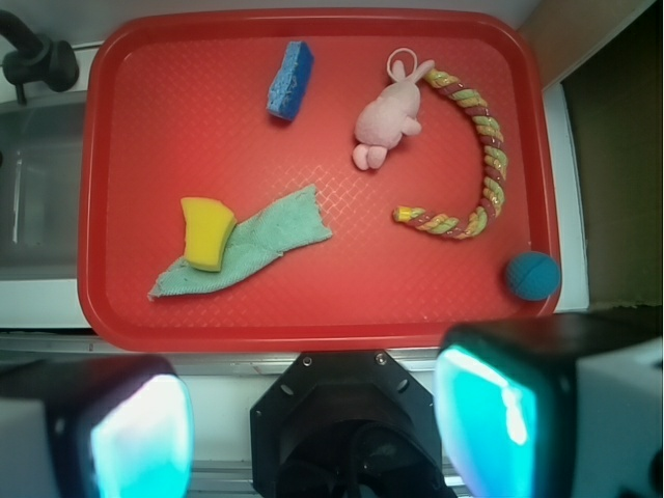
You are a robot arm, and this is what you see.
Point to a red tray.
(115,312)
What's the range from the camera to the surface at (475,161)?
It's about 29.2 centimeters away.
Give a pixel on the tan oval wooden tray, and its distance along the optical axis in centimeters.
I don't see any tan oval wooden tray in this image.
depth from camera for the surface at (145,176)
29.2 centimeters.
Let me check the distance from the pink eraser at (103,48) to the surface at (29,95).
This photo doesn't show any pink eraser.
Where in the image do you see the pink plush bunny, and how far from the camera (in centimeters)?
(386,114), 26.4 centimeters
